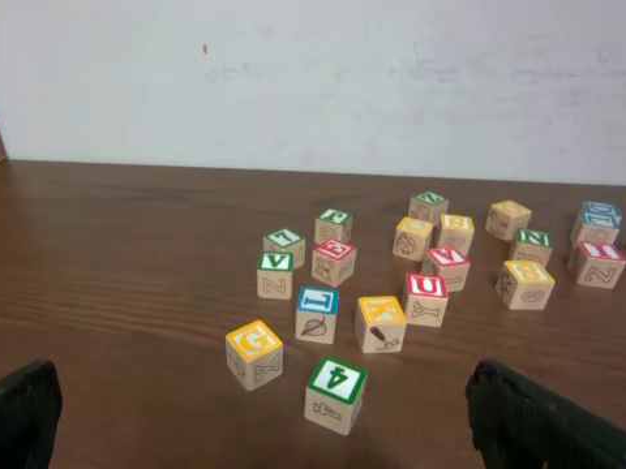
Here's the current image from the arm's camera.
Q: What's the grasp width for the block at (x=333, y=401)?
A: 32 mm
Q: Depth reading at the block at (x=333, y=401)?
A: 252 mm
